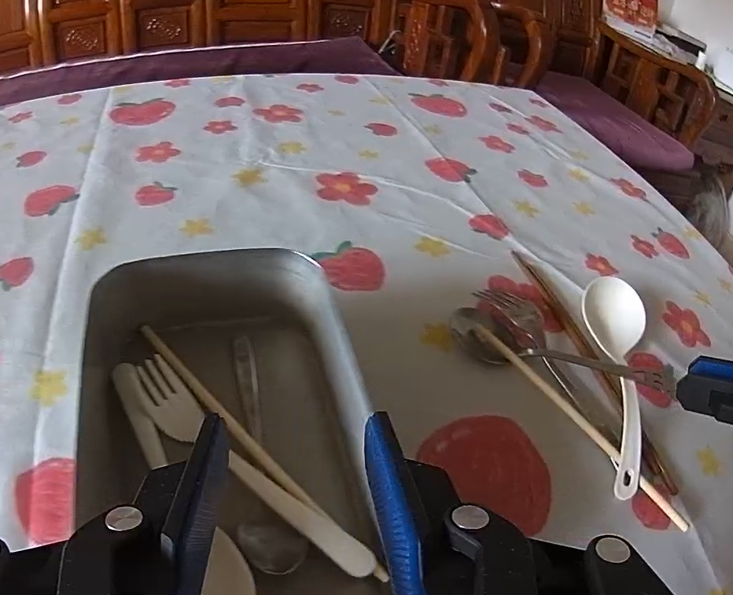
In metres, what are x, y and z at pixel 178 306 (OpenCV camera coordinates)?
(-0.105, 0.005, 0.259)

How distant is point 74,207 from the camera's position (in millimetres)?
342

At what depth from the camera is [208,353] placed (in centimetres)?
26.1

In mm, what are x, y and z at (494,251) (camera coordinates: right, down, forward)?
(104, -37, 384)

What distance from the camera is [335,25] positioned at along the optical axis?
1.15 meters

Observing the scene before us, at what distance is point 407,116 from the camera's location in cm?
56.3

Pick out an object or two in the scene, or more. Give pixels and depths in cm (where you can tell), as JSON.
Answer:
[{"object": "clear spoon", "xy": [247, 374]}, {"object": "cream plastic fork", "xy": [162, 401], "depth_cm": 22.3}, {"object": "grey metal tray", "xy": [111, 322], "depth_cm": 22.7}, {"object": "pale spoon", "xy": [225, 589], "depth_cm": 15.8}, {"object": "cloth", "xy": [1, 212], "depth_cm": 32.5}]

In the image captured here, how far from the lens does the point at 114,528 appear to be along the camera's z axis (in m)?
0.07

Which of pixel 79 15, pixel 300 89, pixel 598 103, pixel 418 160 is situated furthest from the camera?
pixel 598 103

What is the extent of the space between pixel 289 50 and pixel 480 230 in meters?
0.89

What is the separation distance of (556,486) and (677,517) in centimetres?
8.7

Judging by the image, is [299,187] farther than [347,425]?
Yes

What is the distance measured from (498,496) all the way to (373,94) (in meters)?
0.53

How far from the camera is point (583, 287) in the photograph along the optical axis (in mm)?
371

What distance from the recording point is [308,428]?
0.24m

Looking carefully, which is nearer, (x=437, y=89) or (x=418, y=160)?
(x=418, y=160)

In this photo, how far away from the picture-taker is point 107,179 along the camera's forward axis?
37.6 centimetres

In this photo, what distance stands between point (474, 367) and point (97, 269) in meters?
0.26
